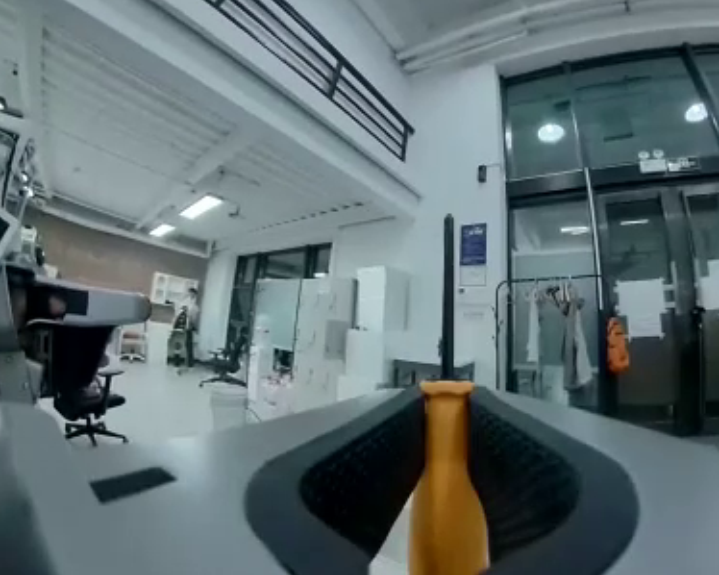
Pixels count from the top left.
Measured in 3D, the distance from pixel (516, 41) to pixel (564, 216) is 2.57 m.
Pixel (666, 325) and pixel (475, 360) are 1.83 m apart.
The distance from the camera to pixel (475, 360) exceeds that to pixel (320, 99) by 0.52 m.
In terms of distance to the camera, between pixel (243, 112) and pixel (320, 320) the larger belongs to pixel (320, 320).
